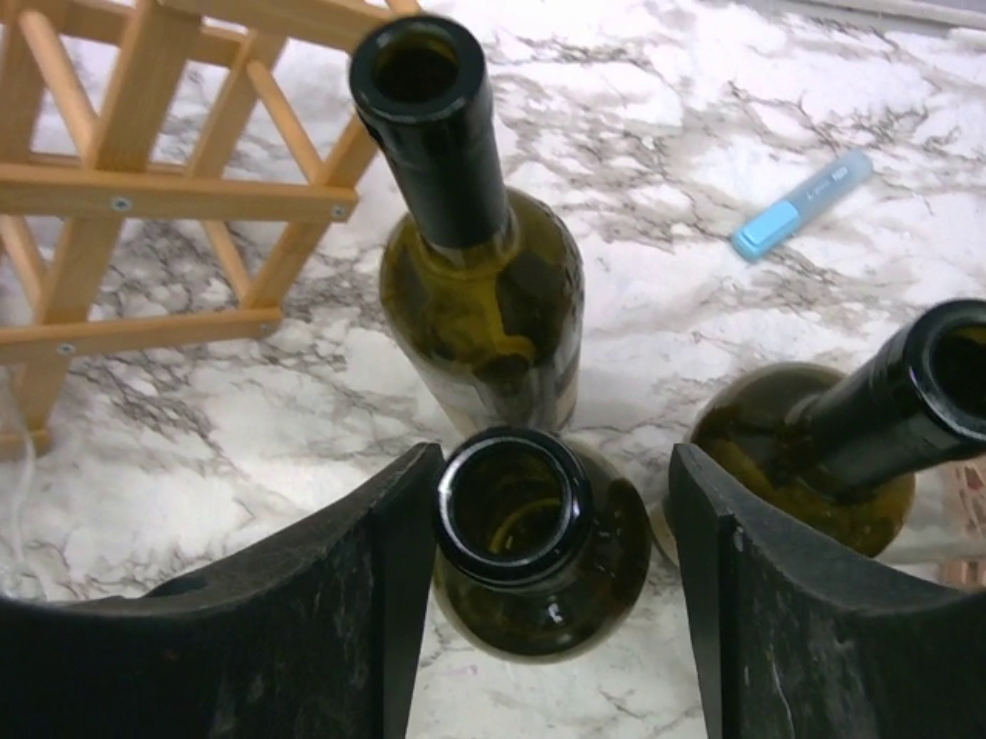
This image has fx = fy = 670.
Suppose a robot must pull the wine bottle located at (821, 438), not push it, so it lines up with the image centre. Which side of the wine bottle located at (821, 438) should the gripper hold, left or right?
Left
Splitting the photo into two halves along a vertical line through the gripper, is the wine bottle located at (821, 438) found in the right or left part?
Right
